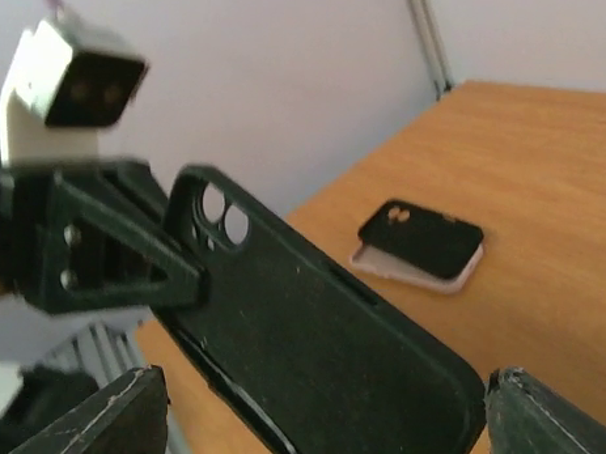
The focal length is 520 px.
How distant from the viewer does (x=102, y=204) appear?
21.9 cm

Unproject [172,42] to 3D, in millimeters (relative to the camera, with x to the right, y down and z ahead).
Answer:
(-181, -255, 708)

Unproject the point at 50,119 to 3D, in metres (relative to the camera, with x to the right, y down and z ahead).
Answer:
(-0.109, -0.046, 0.223)

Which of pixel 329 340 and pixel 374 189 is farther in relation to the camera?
pixel 374 189

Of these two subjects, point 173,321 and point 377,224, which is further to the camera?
point 377,224

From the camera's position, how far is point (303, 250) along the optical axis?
0.586 feet

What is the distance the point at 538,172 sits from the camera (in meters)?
0.62

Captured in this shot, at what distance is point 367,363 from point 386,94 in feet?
2.68

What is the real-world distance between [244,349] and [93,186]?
3.89 inches

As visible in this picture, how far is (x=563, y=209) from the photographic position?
1.825 ft

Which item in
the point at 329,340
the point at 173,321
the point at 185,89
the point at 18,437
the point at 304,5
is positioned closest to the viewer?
the point at 329,340

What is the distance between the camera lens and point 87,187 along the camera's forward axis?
22.5cm

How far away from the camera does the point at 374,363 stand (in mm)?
158

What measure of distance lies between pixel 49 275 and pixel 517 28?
2.472 feet

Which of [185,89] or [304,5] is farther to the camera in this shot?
[304,5]

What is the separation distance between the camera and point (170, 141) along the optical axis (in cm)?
74.7

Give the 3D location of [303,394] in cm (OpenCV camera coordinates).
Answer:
(0.0, 5.8, 18.1)

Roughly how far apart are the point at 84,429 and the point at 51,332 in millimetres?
771

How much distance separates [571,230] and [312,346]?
44.9 cm

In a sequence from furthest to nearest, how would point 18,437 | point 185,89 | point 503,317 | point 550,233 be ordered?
1. point 185,89
2. point 550,233
3. point 503,317
4. point 18,437

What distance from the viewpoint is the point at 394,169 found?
0.77m

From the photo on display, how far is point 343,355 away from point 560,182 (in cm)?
52.2

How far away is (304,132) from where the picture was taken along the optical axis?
2.805 ft
